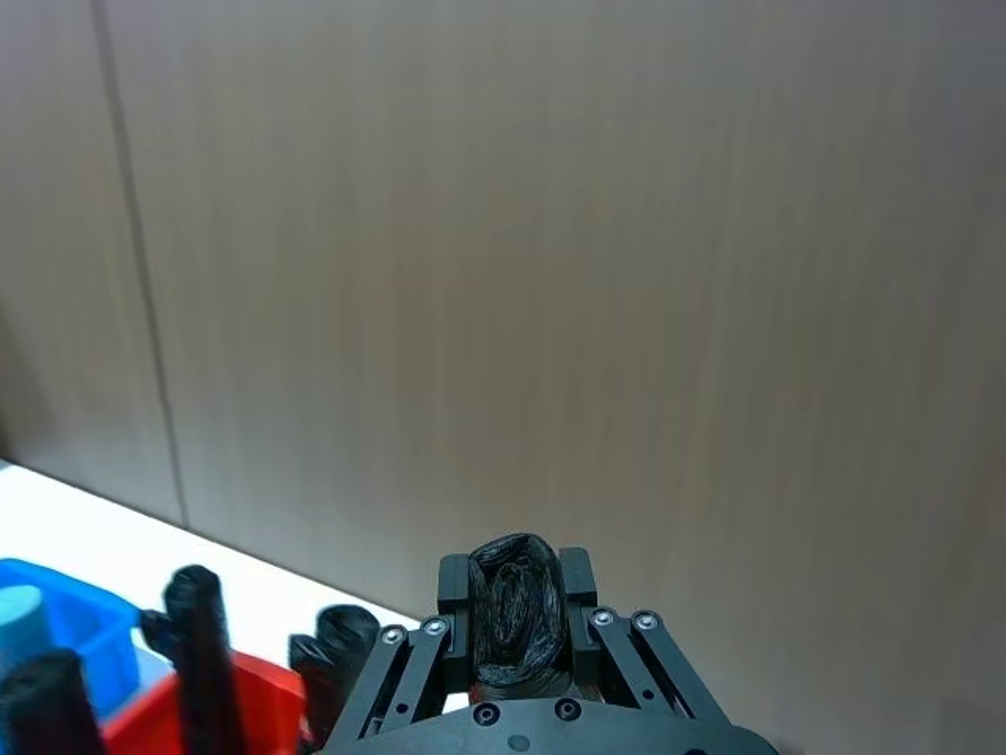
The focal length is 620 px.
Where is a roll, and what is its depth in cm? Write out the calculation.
Position in the image: (511, 604)
Endpoints: (470, 618), (566, 616)
Apparent size = √((566 - 470)² + (618 - 616)²) = 96 px
Physical size ≈ 2.2 cm
Depth = focal length × physical size / apparent size = 620 × 2.2 / 96 = 14.2 cm
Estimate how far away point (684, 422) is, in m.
0.428
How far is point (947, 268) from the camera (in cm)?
33.2
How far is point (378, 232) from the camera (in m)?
0.491
